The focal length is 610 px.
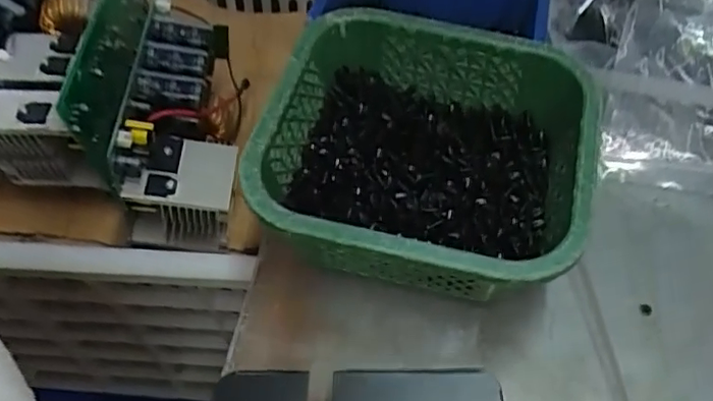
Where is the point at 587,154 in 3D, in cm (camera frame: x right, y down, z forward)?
(11.7, -2.3, 29.8)

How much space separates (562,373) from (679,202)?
5.67 inches

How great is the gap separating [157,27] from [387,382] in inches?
12.93

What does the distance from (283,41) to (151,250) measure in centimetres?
28.2

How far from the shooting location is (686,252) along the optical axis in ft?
1.157

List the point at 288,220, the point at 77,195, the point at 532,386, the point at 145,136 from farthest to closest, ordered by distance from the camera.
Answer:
1. the point at 77,195
2. the point at 145,136
3. the point at 532,386
4. the point at 288,220

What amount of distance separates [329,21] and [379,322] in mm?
174

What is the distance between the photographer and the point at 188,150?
0.451 m

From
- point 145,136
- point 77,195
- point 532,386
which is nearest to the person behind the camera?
point 532,386

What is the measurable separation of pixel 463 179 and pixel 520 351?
0.342ft

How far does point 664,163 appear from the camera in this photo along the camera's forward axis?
378mm

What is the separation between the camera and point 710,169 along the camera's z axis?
367mm

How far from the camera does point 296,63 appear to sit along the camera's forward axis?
341mm

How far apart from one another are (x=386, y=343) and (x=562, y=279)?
4.07 inches

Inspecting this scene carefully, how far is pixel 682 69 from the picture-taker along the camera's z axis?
0.350 meters

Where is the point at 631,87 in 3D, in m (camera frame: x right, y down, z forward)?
(0.169, -0.070, 0.362)

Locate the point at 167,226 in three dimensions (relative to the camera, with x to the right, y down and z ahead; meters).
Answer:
(-0.136, 0.020, 0.458)

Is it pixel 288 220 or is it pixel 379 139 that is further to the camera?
pixel 379 139

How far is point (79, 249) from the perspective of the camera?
1.490ft

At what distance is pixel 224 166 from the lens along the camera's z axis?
1.465 ft

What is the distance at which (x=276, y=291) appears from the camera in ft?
1.085

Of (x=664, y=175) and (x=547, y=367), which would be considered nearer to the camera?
(x=547, y=367)

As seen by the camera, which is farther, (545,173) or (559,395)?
(545,173)
